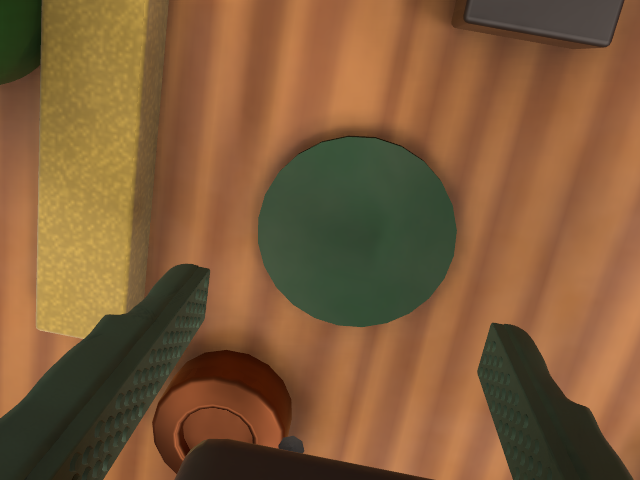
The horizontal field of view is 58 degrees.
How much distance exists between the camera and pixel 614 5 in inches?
6.60

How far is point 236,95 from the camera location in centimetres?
21.4

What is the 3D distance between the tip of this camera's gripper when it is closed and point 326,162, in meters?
0.069

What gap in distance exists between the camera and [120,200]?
8.15 inches

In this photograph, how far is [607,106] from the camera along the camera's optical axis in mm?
204

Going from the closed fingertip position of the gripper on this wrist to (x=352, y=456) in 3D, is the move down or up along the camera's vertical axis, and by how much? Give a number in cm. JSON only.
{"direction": "down", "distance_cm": 7.4}

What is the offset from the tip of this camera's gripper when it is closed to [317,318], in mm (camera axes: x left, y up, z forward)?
(8, -8, 64)

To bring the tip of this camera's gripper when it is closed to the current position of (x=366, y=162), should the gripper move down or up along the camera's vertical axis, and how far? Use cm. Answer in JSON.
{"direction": "up", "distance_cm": 5.2}

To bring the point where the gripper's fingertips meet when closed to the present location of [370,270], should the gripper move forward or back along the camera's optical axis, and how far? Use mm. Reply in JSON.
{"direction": "forward", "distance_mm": 56}

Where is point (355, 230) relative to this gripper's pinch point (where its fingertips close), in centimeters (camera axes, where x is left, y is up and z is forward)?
(-0.6, 2.7, 5.2)

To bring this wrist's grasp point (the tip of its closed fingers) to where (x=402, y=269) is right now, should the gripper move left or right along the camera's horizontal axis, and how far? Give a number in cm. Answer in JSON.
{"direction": "right", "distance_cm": 2.5}

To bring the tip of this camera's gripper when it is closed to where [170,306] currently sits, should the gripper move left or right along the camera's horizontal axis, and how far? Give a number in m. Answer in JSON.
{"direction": "left", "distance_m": 0.043}

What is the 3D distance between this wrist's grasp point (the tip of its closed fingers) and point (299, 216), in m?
0.063

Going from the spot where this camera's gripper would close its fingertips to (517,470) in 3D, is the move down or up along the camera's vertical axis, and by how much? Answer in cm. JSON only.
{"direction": "down", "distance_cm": 2.6}

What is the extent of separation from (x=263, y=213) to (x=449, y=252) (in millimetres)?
72

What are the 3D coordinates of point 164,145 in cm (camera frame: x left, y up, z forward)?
(6.0, 3.7, 22.2)

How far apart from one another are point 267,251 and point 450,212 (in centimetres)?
7.1

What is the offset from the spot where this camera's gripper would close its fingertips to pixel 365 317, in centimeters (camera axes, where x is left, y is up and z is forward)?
(-1.1, -0.8, 6.2)

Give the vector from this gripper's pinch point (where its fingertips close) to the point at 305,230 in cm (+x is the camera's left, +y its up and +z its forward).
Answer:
(1.3, 2.7, 5.3)

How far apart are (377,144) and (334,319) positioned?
2.83 inches
